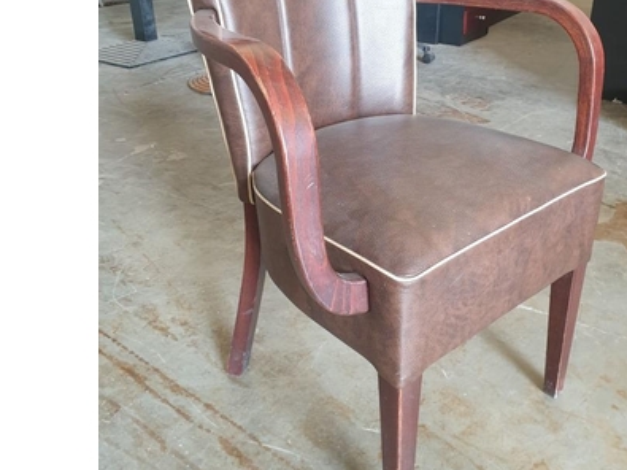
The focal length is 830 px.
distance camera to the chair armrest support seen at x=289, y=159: 98.8 cm
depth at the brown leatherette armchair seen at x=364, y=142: 133.6 cm
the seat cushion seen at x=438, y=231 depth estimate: 110.8 cm
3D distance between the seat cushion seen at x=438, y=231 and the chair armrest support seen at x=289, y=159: 23.7 cm
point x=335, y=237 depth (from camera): 112.1 cm
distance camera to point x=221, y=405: 148.6 cm
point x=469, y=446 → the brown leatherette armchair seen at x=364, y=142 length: 54.7 cm
